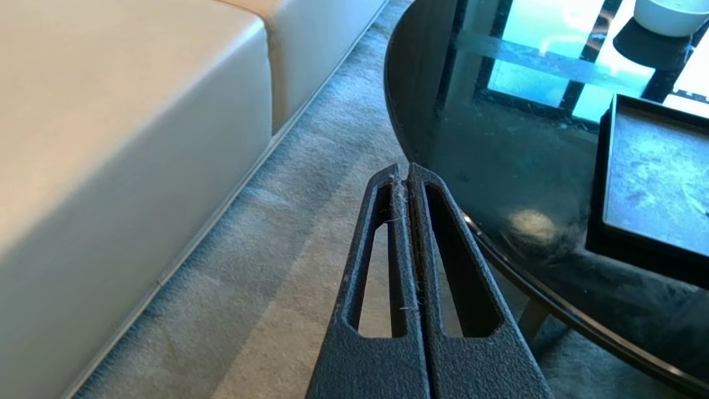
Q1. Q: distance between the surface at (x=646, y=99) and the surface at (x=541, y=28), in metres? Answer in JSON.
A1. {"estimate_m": 0.207}

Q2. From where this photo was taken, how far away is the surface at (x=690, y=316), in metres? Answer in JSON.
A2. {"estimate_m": 0.438}

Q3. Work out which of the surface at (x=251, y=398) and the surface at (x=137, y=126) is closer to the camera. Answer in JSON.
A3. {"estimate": "surface at (x=137, y=126)"}

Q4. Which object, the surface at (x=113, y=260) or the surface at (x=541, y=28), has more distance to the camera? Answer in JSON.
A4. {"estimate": "surface at (x=541, y=28)"}

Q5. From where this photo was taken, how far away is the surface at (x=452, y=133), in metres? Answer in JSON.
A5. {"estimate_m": 0.603}

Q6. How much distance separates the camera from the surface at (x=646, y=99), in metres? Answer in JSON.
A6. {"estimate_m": 0.678}

